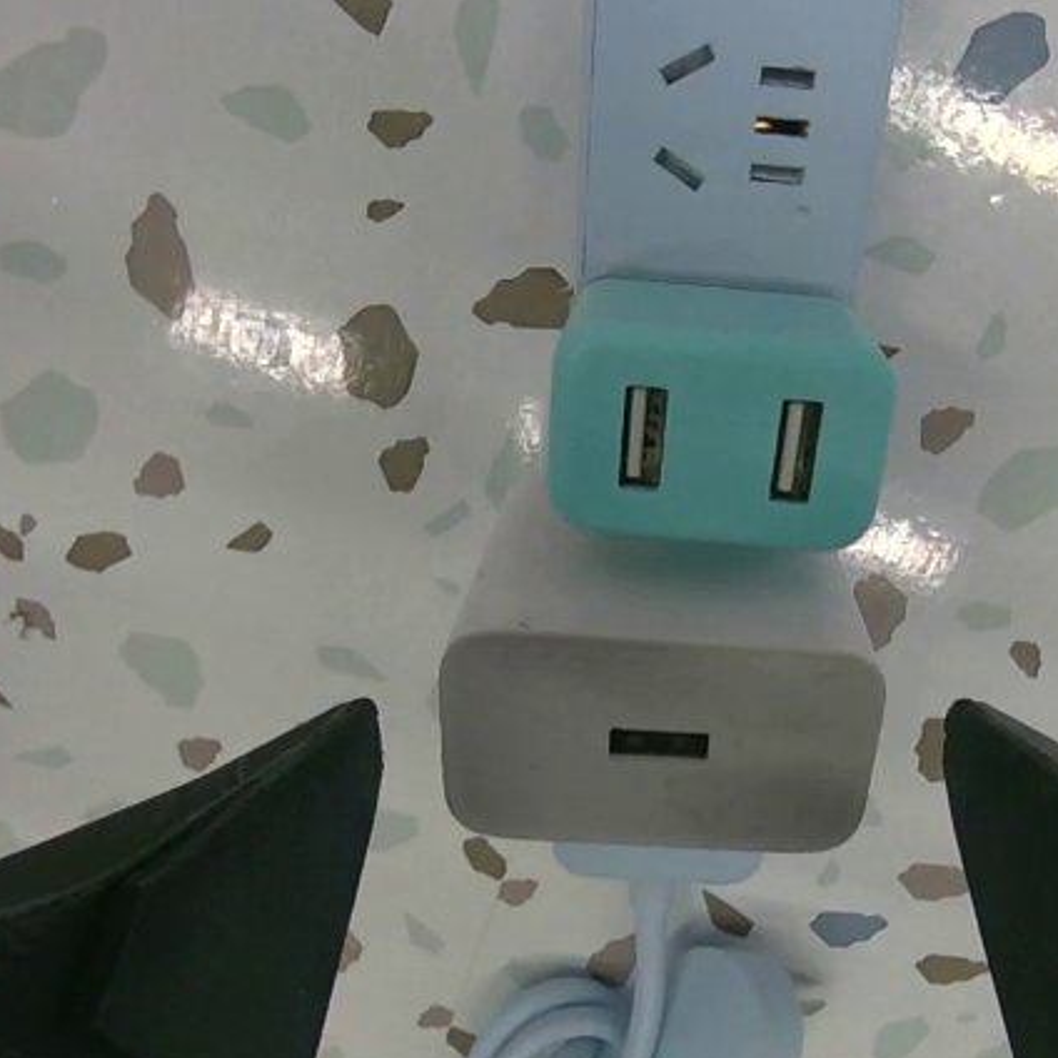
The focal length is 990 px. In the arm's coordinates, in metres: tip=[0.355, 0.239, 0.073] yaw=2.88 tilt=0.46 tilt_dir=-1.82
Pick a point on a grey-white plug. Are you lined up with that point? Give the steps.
Grey-white plug: pixel (662, 732)
Going straight down, the gripper lands at: (659, 727)
Gap right in the picture ≈ 0.001 m
Gap up in the picture ≈ 0.014 m
Picture right, in the arm's axes = (cos(yaw), sin(yaw)) = (cos(2.88), sin(2.88)) = (-0.966, 0.259)
Picture up, in the arm's axes = (-sin(yaw), cos(yaw)) = (-0.259, -0.966)
Move = gap right · picture right + gap up · picture up = 0.001 · (-0.966, 0.259) + 0.014 · (-0.259, -0.966) = (-0.005, -0.013) m
Goal = tip + move = (0.355, 0.239) + (-0.005, -0.013) = (0.350, 0.226) m
Length of the move = √((-0.005)² + (-0.013)²) = 0.014 m
Lined up (within 0.02 m)? 0.014 < 0.02, so yes
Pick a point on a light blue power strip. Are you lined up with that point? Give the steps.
Light blue power strip: pixel (737, 108)
Going straight down, the gripper lands at: (659, 727)
Gap right in the picture ≈ 0.010 m
Gap up in the picture ≈ 0.086 m
Picture right, in the arm's axes = (cos(yaw), sin(yaw)) = (cos(2.88), sin(2.88)) = (-0.966, 0.259)
Picture up, in the arm's axes = (-sin(yaw), cos(yaw)) = (-0.259, -0.966)
Move = gap right · picture right + gap up · picture up = 0.010 · (-0.966, 0.259) + 0.086 · (-0.259, -0.966) = (-0.032, -0.080) m
Goal = tip + move = (0.355, 0.239) + (-0.032, -0.080) = (0.323, 0.159) m
Length of the move = √((-0.032)² + (-0.080)²) = 0.086 m
Lined up (within 0.02 m)? 0.086 ≥ 0.02, so no
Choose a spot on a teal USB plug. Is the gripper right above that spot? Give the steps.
Teal USB plug: pixel (714, 432)
Going straight down, the gripper lands at: (659, 727)
Gap right in the picture ≈ 0.007 m
Gap up in the picture ≈ 0.048 m
Picture right, in the arm's axes = (cos(yaw), sin(yaw)) = (cos(2.88), sin(2.88)) = (-0.966, 0.259)
Picture up, in the arm's axes = (-sin(yaw), cos(yaw)) = (-0.259, -0.966)
Move = gap right · picture right + gap up · picture up = 0.007 · (-0.966, 0.259) + 0.048 · (-0.259, -0.966) = (-0.019, -0.045) m
Goal = tip + move = (0.355, 0.239) + (-0.019, -0.045) = (0.336, 0.194) m
Length of the move = √((-0.019)² + (-0.045)²) = 0.049 m
Lined up (within 0.02 m)? 0.049 ≥ 0.02, so no
